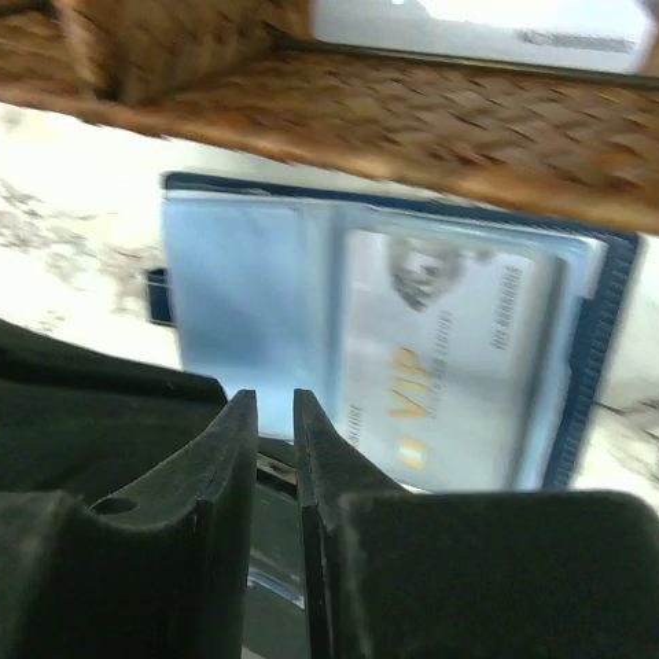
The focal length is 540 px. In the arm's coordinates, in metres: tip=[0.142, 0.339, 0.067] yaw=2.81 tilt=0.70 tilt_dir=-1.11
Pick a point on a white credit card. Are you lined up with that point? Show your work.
White credit card: at (445, 315)
Going straight down, the gripper lands at: (343, 348)
Offset right in the picture ≈ 0.033 m
Offset up in the picture ≈ 0.019 m
Picture right, in the arm's axes = (cos(yaw), sin(yaw)) = (cos(2.81), sin(2.81)) = (-0.946, 0.326)
Picture up, in the arm's axes = (-sin(yaw), cos(yaw)) = (-0.326, -0.946)
Move = offset right × picture right + offset up × picture up = 0.033 × (-0.946, 0.326) + 0.019 × (-0.326, -0.946) = (-0.037, -0.007) m
Target = tip + move = (0.142, 0.339) + (-0.037, -0.007) = (0.105, 0.332) m
Length of the move = √((-0.037)² + (-0.007)²) = 0.038 m
Lined up (within 0.02 m)? 0.038 ≥ 0.02, so no
